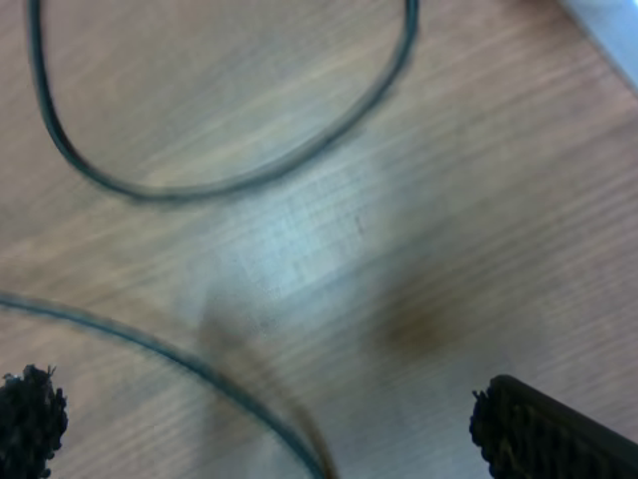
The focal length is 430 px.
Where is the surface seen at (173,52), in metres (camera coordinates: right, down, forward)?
(-0.059, -0.076, 0.169)

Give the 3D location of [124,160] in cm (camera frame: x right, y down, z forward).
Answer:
(-7.9, -3.2, 16.8)

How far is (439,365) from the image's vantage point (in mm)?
155

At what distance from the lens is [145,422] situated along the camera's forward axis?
163mm

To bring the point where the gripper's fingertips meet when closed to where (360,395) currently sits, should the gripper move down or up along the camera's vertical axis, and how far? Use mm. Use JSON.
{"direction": "down", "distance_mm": 22}

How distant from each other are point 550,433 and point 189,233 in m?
0.130

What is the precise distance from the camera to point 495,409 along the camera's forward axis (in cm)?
9.6

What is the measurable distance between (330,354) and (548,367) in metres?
0.073

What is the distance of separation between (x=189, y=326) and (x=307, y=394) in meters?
0.052

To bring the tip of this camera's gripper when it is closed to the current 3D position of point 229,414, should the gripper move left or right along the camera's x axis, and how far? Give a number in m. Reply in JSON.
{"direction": "left", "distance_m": 0.025}

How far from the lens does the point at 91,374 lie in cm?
16.5

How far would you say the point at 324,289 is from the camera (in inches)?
6.28

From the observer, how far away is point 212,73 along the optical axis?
0.167 m

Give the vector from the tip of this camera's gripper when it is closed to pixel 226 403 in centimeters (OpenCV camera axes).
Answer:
(-2.6, 2.8, 6.6)

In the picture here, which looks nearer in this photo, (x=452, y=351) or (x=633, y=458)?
(x=633, y=458)

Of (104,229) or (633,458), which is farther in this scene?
(104,229)

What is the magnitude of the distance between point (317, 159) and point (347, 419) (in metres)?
0.096

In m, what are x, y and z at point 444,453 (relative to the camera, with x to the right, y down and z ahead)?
(0.043, 0.074, 0.154)

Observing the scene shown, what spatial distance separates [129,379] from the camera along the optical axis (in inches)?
6.45

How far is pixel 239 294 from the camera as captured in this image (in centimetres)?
16.2

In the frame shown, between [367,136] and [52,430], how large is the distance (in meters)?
0.131

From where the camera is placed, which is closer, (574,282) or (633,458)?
(633,458)

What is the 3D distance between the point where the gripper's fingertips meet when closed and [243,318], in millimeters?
70

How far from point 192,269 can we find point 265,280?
0.096 feet

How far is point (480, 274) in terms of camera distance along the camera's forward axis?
6.13 inches
